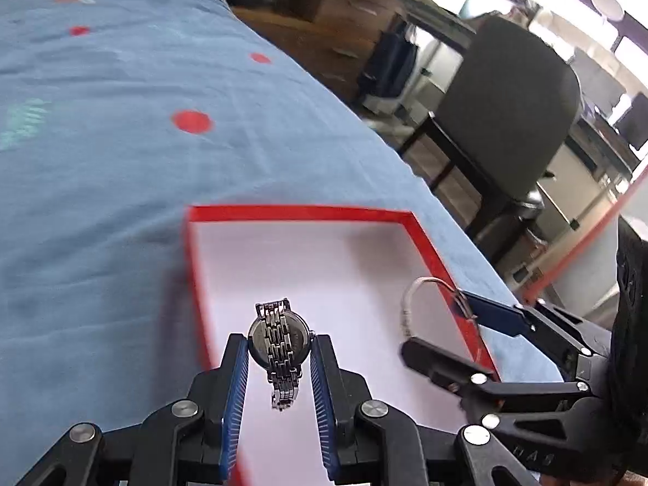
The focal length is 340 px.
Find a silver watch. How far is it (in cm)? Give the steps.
Position in the image: (278, 335)
Endpoints: (264, 303), (298, 384)
Size in the image = √((298 - 264)² + (384 - 303)²) = 88 px
Actual size ≈ 3.1 cm
Depth = focal length × actual size / size in the image = 340 × 3.1 / 88 = 12.0 cm
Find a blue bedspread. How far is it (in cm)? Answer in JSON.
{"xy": [28, 146], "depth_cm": 24.0}
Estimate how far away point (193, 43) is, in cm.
49.1
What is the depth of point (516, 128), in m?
0.68
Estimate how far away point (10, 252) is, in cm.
17.8
